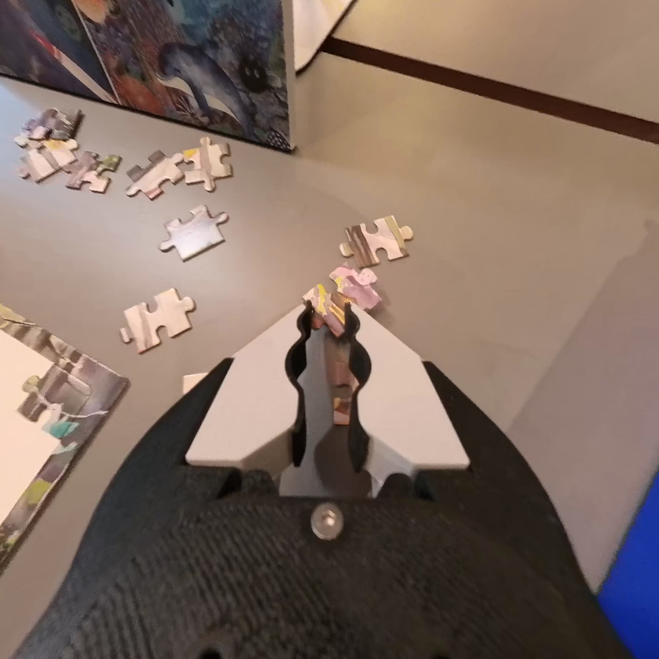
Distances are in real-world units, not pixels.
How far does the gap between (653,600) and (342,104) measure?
1.063ft

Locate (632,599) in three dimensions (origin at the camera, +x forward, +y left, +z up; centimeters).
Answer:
(11.2, -12.3, -10.9)

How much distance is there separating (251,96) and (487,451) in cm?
23.6

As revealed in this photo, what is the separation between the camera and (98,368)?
16.6 cm

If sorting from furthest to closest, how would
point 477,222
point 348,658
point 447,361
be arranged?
point 477,222
point 447,361
point 348,658

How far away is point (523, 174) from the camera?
7.55 inches

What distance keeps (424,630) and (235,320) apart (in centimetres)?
15.8

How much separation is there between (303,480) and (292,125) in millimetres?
226

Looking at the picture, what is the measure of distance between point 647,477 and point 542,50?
311mm

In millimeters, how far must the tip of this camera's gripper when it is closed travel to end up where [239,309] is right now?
60

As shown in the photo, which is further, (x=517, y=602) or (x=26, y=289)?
(x=26, y=289)

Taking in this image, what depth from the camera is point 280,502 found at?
0.172 ft

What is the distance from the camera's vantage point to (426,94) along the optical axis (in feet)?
0.71

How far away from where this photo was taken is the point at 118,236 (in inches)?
7.59

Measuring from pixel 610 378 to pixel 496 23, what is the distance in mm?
299

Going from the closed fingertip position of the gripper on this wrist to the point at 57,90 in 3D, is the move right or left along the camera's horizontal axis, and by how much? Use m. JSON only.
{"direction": "left", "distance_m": 0.233}

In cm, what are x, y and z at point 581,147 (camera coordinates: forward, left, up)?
(19.6, -17.8, 12.9)

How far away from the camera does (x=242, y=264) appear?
0.18 metres

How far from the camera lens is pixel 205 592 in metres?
0.04

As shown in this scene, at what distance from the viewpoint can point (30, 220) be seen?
20.0 cm

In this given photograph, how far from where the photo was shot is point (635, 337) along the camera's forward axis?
0.515 ft

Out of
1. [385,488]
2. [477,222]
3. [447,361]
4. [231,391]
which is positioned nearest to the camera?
[385,488]

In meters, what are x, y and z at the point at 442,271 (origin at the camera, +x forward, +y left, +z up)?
(0.175, -0.071, 0.037)

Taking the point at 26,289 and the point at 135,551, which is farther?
the point at 26,289

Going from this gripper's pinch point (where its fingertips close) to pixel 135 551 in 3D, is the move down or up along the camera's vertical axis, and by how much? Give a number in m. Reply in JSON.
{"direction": "down", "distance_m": 0.054}

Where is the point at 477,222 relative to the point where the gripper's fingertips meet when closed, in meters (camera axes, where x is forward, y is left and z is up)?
(0.030, -0.098, 0.056)

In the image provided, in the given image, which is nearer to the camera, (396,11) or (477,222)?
(477,222)
